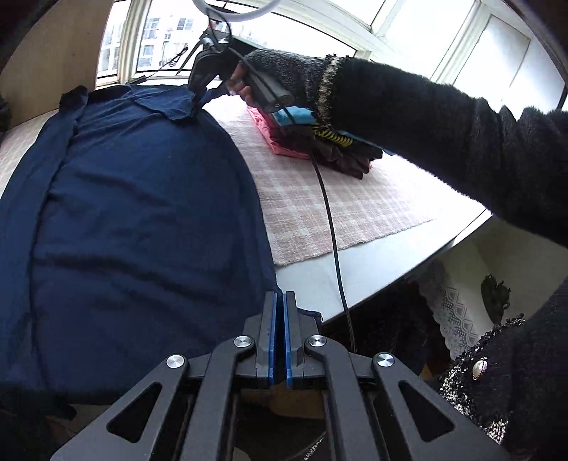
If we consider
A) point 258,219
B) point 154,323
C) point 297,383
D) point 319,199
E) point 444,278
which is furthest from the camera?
point 444,278

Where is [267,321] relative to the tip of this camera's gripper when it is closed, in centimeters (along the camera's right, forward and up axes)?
(-0.7, -3.6, -0.2)

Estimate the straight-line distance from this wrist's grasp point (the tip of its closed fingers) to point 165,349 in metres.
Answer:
0.10

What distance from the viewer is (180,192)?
8.89 inches

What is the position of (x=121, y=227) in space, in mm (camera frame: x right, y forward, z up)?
(-162, 173, 13)

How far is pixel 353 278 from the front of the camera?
0.25 metres

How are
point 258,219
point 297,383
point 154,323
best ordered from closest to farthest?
point 297,383 < point 154,323 < point 258,219

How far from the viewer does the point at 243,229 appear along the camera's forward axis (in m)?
0.23

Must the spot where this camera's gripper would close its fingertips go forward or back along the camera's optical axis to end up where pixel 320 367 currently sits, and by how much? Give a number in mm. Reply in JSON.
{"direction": "back", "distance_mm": 61}

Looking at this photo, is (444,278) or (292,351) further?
(444,278)

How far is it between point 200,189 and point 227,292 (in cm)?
12.9

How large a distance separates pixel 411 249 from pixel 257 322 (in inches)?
13.49

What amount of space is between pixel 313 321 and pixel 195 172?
23.3cm

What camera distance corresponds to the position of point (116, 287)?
5.55 inches

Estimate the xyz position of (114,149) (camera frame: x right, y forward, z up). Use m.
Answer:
(-0.245, 0.224, 0.132)

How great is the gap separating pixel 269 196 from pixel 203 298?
168mm

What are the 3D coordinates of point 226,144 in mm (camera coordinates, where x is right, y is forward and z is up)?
(-84, 292, 142)

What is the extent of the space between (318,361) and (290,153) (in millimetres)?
355

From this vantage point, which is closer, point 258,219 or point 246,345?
point 246,345

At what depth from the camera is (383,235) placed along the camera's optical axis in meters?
0.33

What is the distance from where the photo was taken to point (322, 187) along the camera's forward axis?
0.34 metres

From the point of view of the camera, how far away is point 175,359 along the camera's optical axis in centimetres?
6.5

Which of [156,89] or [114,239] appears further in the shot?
[156,89]

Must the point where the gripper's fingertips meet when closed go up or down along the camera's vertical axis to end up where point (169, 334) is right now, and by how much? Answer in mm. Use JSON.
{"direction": "down", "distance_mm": 39}

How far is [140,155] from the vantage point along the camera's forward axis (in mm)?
234

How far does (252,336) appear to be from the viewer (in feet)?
0.28

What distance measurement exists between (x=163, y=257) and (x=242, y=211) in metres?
0.10
